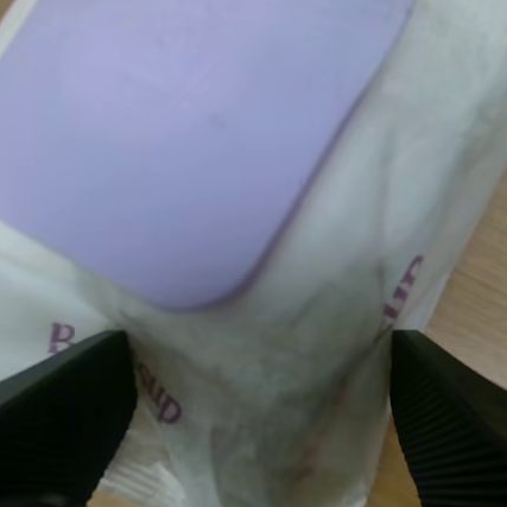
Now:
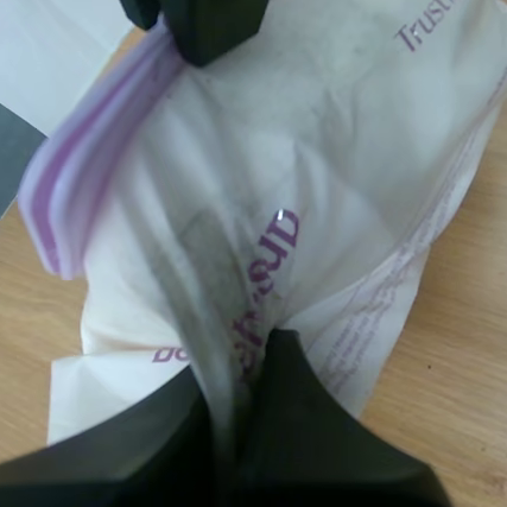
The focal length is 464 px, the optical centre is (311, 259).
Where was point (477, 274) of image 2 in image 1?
hidden
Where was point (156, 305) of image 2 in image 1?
moved
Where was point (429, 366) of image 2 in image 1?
hidden
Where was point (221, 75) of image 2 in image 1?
out of view
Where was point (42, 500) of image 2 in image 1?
on the gripper
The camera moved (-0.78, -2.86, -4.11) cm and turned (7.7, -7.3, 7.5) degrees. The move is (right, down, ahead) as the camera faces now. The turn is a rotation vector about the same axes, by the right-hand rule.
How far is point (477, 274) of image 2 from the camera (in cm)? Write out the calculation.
Match in image 1: hidden, so can't triangulate
Depth by eye ≈ 17.7 cm
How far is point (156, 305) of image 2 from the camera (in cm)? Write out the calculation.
Match in image 1: it moved, so can't triangulate
Depth by eye ≈ 11.2 cm
